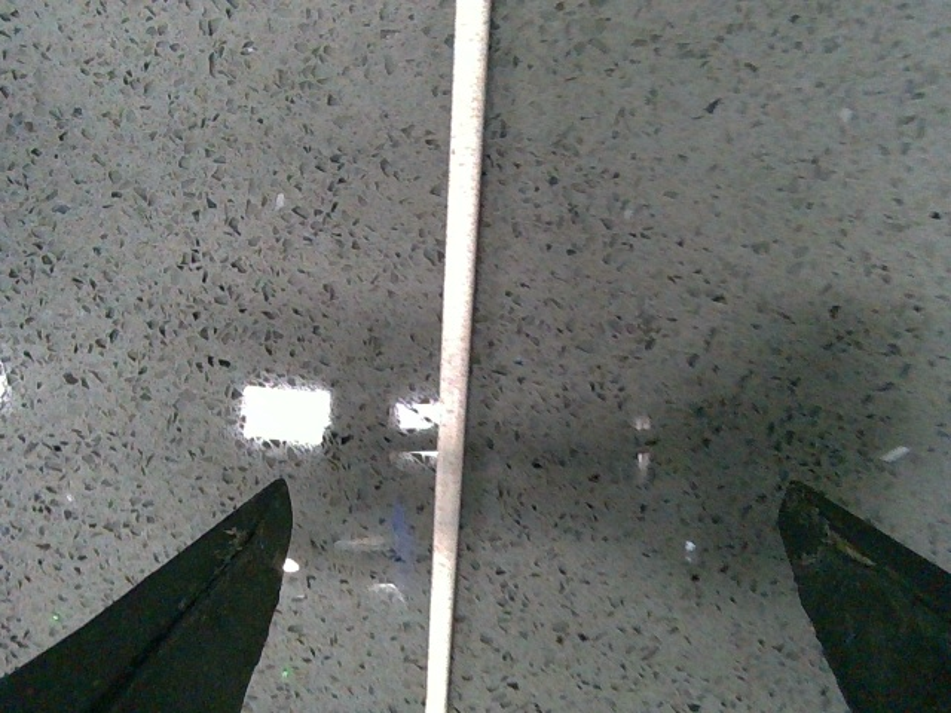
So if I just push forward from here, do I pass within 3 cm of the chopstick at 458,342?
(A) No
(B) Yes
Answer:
B
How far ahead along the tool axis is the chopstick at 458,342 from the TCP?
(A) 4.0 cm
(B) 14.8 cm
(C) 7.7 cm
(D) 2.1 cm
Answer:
A
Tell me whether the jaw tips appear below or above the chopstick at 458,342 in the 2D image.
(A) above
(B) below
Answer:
B
